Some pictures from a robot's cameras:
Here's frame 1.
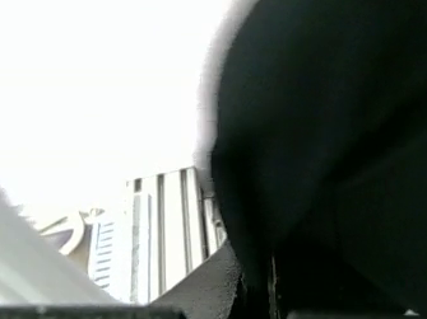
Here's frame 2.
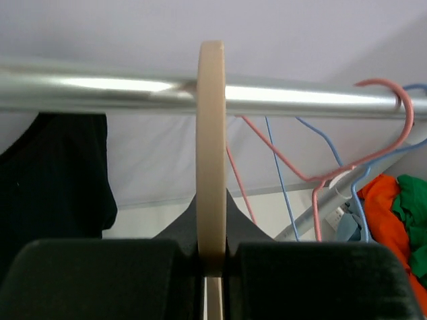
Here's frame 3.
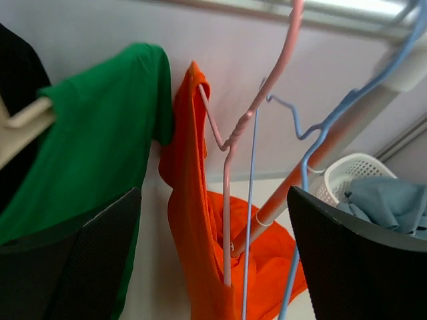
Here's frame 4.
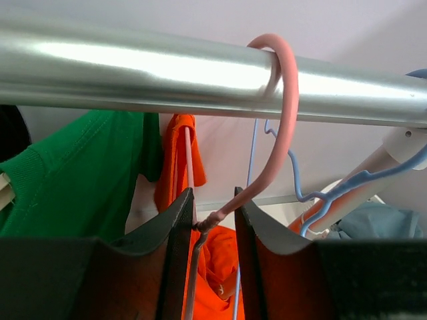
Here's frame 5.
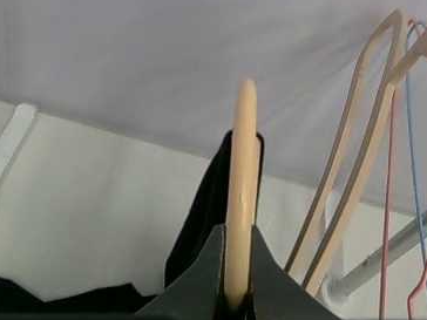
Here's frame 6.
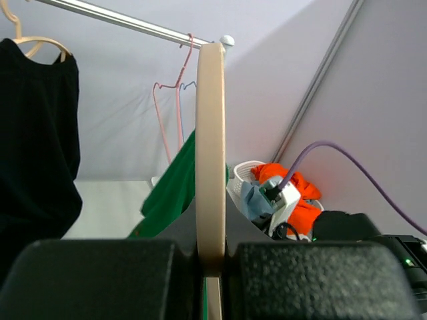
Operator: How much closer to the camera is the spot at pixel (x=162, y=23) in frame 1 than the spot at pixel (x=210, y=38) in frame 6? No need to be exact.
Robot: 9 inches
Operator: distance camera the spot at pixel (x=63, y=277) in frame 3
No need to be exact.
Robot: 3 inches
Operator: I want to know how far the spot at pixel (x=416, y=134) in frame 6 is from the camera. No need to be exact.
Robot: 30 inches
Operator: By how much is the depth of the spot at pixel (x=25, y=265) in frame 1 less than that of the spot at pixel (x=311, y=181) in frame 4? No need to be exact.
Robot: 19 inches
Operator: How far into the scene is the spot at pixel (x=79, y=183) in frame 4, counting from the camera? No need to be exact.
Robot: 7 inches
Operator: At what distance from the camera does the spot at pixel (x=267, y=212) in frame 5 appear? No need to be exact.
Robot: 29 inches
